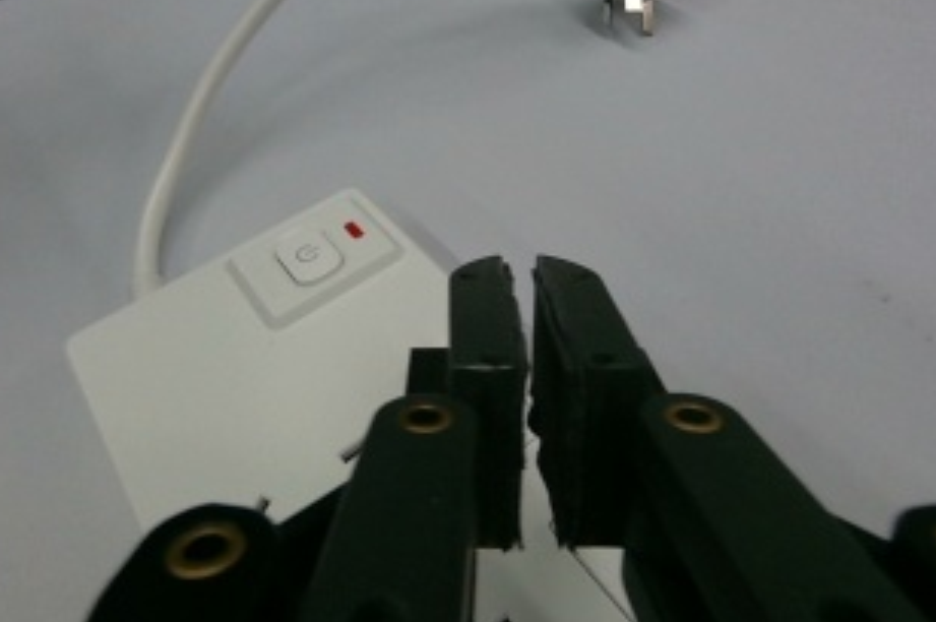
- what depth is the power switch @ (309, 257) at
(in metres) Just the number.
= 0.166
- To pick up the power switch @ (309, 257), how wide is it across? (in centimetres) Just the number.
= 1.2
